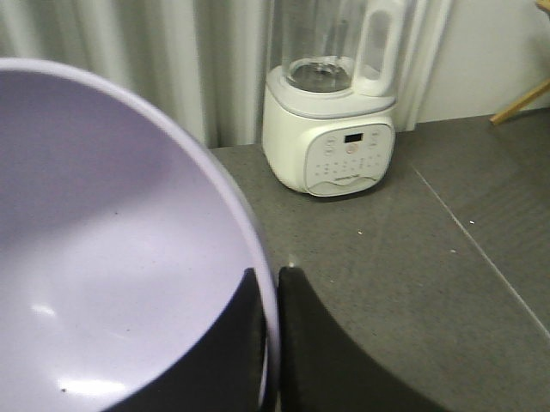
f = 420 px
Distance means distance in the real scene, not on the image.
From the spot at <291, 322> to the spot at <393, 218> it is 68 cm.
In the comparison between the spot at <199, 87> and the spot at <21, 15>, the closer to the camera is the spot at <21, 15>.
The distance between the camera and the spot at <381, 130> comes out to 68 cm.
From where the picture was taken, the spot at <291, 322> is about 9 cm away.
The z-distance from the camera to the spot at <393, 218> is 74 cm.
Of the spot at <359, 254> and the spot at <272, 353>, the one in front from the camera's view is the spot at <272, 353>.
